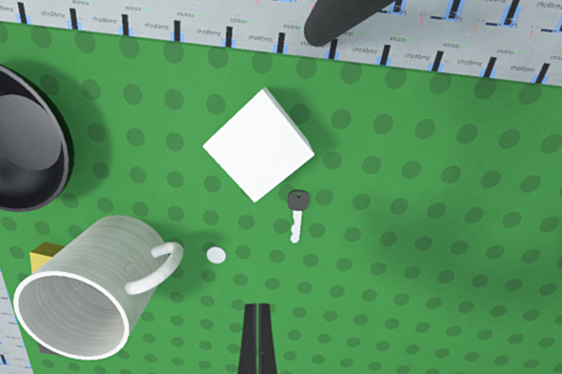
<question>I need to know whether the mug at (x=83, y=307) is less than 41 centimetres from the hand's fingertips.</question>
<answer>yes</answer>
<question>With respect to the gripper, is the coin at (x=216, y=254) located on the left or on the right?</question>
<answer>left</answer>
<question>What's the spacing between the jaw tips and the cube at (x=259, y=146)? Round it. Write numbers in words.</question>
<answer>twelve centimetres</answer>
